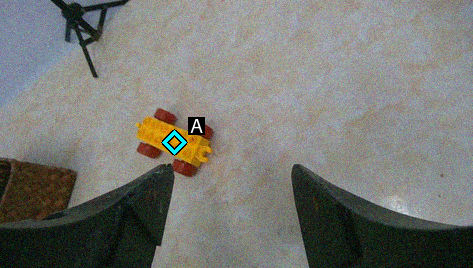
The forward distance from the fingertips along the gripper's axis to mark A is 3.7 inches.
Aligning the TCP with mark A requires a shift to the left.
